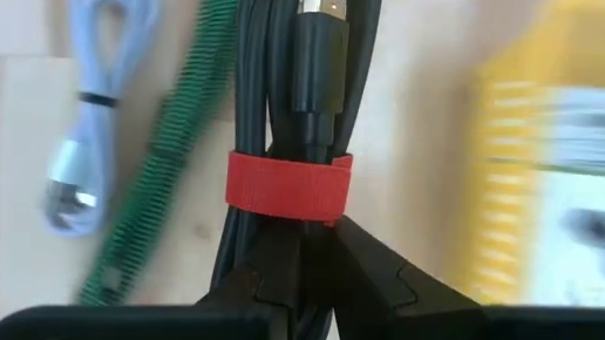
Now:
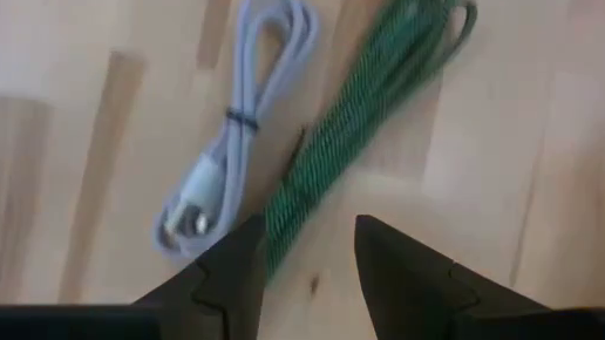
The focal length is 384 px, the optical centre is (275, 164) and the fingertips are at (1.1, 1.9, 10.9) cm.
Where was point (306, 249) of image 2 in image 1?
[184, 201]
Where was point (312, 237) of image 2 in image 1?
[186, 189]
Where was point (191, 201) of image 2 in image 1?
[65, 180]
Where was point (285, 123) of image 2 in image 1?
[144, 89]
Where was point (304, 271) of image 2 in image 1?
[186, 222]
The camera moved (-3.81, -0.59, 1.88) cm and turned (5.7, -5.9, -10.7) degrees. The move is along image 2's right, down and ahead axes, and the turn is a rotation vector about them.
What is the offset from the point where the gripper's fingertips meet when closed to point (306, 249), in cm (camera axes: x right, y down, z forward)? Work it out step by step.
Same point in image 1: (184, 201)
Lens distortion: small
Without the rotation = (184, 201) rotated by (-5.7, 5.9, 10.7) degrees = (215, 225)
Shift in x = 215 - 306 = -91 px
Pixels from centre = 215 - 275 = -60 px
Depth = (focal length * move right - pixels from centre * move ahead) / shift = (384 * (-3.81) - (-60) * 1.88) / (-91) = (-1463.04 - (-112.8)) / (-91) = -1350.24 / (-91) = 14.8 cm
Right of the camera = (x - centre x) * depth / focal length = (306 - 275) * 14.8 / 384 = 1.2 cm
Down from the camera = (y - centre y) * depth / focal length = (249 - 164) * 14.8 / 384 = 3.3 cm
From the fingertips = (right, down, depth) - fingertips = (1.2, 3.3, 14.8) - (1.1, 1.9, 10.9) = (0.1, 1.4, 3.9) cm
Would closing now pinch that exact spot? no
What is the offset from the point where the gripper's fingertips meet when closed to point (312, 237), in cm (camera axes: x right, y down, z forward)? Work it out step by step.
Same point in image 1: (186, 189)
Lens distortion: small
Without the rotation = (186, 189) rotated by (-5.7, 5.9, 10.7) degrees = (219, 213)
Shift in x = 219 - 312 = -93 px
Pixels from centre = 219 - 275 = -56 px
Depth = (focal length * move right - pixels from centre * move ahead) / shift = (384 * (-3.81) - (-56) * 1.88) / (-93) = (-1463.04 - (-105.28)) / (-93) = -1357.76 / (-93) = 14.6 cm
Right of the camera = (x - centre x) * depth / focal length = (312 - 275) * 14.6 / 384 = 1.4 cm
Down from the camera = (y - centre y) * depth / focal length = (237 - 164) * 14.6 / 384 = 2.8 cm
From the fingertips = (right, down, depth) - fingertips = (1.4, 2.8, 14.6) - (1.1, 1.9, 10.9) = (0.3, 0.9, 3.7) cm
Would closing now pinch that exact spot? no
